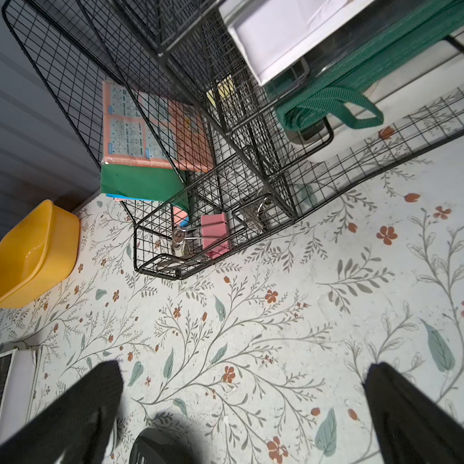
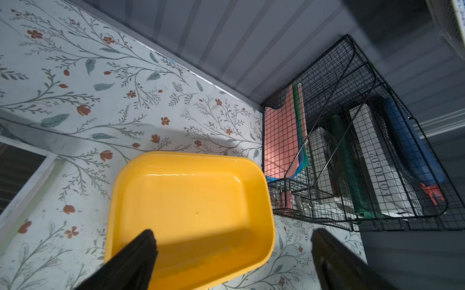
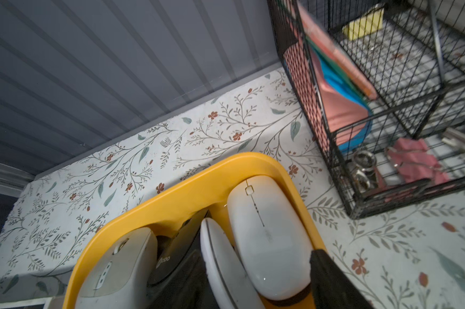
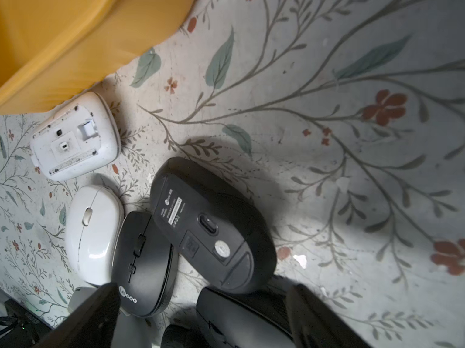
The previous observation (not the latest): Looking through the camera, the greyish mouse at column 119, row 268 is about 17 cm away.
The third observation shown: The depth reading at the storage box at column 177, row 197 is 20 cm.
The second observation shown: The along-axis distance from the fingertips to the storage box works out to 15 cm.
